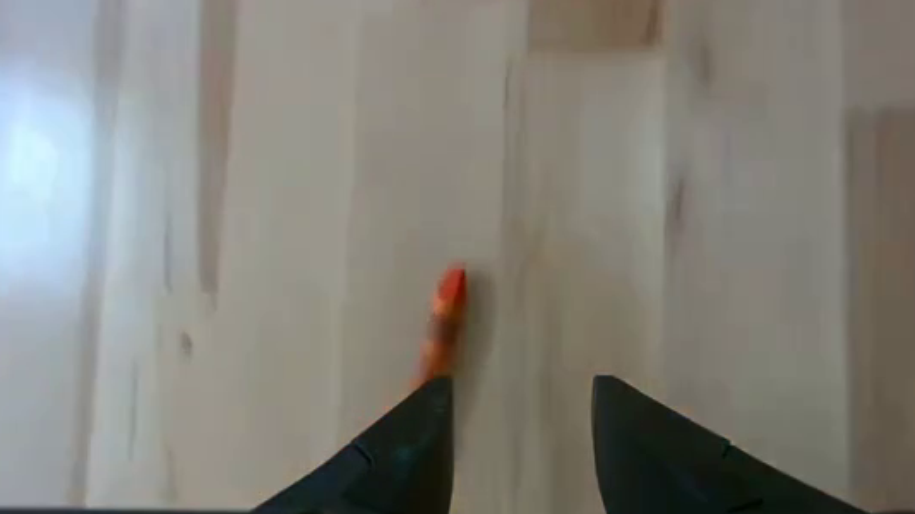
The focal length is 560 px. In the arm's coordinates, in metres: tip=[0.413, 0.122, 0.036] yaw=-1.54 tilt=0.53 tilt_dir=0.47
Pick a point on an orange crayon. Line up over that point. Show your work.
Orange crayon: pixel (439, 326)
Where the gripper would land: (553, 398)
Gap right in the picture ≈ -0.030 m
Gap up in the picture ≈ 0.020 m
Picture right, in the arm's axes = (cos(yaw), sin(yaw)) = (cos(-1.54), sin(-1.54)) = (0.031, -1.000)
Picture up, in the arm's axes = (-sin(yaw), cos(yaw)) = (1.000, 0.031)
Move = gap right × picture right + gap up × picture up = -0.030 × (0.031, -1.000) + 0.020 × (1.000, 0.031) = (0.019, 0.031) m
Goal = tip + move = (0.413, 0.122) + (0.019, 0.031) = (0.432, 0.153) m
Distance to move = √(0.019² + 0.031²) = 0.036 m
Lined up already (within 0.02 m)? 0.036 ≥ 0.02, so no
